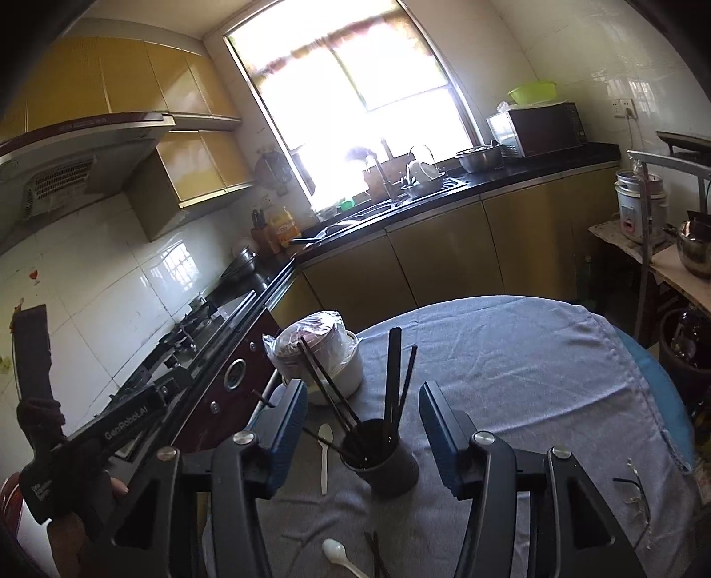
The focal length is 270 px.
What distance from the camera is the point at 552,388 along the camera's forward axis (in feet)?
1.12

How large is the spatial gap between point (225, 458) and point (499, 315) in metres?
0.60

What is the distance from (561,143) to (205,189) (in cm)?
177.1

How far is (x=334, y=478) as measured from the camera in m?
0.39

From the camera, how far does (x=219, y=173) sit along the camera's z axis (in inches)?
47.09

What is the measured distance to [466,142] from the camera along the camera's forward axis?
4.520 ft

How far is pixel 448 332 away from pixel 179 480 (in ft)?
1.93

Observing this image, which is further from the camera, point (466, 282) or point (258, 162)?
point (258, 162)

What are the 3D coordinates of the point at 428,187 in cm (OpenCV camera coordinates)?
(32.5, -59.7, 117.3)

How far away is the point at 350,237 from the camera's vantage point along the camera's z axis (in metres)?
1.13

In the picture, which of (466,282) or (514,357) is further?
(466,282)

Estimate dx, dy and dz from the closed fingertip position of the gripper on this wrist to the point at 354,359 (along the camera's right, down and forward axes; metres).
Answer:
(-0.012, 0.055, 0.404)

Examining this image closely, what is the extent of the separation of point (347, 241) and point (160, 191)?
0.90 meters

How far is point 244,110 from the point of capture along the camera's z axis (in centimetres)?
129.9

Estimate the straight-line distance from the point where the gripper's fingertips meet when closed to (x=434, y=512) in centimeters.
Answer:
28.8

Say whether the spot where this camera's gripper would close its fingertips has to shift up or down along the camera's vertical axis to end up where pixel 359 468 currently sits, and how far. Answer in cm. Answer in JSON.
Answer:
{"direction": "down", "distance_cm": 14.9}

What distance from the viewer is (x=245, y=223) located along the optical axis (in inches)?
66.21

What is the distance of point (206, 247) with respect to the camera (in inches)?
55.16

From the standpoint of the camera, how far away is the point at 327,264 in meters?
1.21

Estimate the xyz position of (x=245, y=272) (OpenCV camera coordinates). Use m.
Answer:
(-0.648, -0.231, 1.443)

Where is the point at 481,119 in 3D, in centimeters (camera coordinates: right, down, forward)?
(70.7, -112.6, 117.9)

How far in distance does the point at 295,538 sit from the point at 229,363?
0.50 meters

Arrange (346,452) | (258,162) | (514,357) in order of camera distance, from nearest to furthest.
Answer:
(346,452) < (514,357) < (258,162)

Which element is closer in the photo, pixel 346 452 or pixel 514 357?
pixel 346 452

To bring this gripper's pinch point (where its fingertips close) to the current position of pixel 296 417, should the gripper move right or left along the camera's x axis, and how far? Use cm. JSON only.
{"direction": "left", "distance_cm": 2.5}

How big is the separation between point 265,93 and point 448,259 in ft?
5.19

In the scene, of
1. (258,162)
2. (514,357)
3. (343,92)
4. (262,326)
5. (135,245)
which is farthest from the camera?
(258,162)
